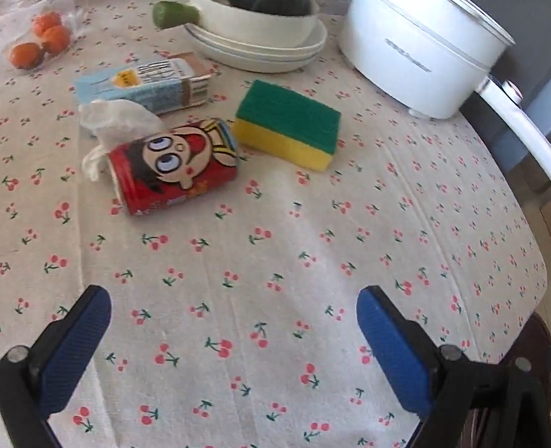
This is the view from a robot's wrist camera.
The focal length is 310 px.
In three-dimensional space, how far apart are point <172, 268> and point <295, 193>, in m? Round it. Answer in JSON.
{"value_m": 0.11}
how far away is point <423, 97> from the camera in this shot
Report lengths in m. Round it. Answer in JSON.
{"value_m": 0.34}
Give me the range from the camera to point <172, 268>. Report lengths in m. Round it. Answer in JSON.
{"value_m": 0.20}
Is it the case that point <295, 193> is closer to the camera than point <96, 363>? Answer in JSON.
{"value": false}
What is the depth value of point <322, 143>, in m? Round it. Answer in JSON.
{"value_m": 0.24}
how far between point <268, 273> and point <81, 153>
Report lengths in m. Round it. Answer in JSON.
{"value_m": 0.18}
